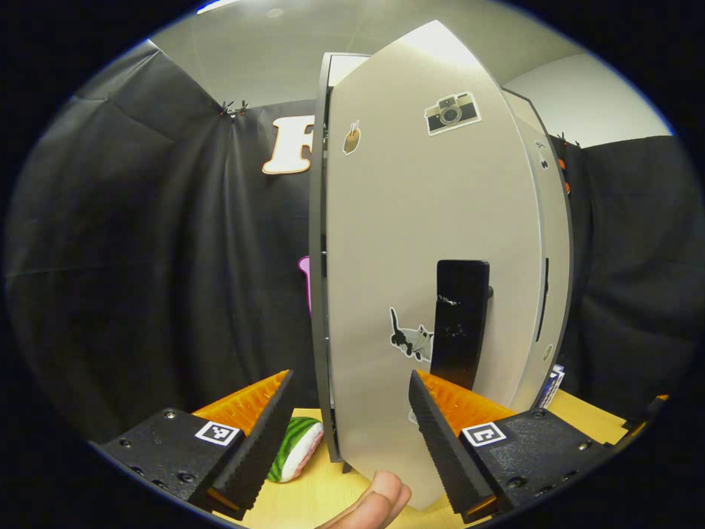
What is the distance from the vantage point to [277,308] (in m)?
0.718

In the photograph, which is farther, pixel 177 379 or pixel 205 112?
pixel 205 112

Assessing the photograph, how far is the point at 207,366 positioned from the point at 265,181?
2.183ft

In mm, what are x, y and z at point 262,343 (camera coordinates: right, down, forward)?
(-293, 291, 705)

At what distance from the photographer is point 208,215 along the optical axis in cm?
62.1

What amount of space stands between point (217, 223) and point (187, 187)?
17.3 cm

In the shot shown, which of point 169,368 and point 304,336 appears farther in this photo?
point 304,336

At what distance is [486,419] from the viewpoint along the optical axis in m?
0.071

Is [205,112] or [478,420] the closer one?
[478,420]

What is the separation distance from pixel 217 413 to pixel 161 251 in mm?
542

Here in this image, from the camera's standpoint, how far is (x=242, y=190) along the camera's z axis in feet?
2.244

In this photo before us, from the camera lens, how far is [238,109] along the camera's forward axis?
695 millimetres

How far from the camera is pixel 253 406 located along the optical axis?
0.087 metres

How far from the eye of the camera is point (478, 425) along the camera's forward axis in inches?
2.69

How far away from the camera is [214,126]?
61.8cm

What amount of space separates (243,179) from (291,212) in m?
0.218

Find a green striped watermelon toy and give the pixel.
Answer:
(292, 449)

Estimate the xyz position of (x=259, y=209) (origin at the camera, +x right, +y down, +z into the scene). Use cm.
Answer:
(-29.2, -19.5, 69.3)
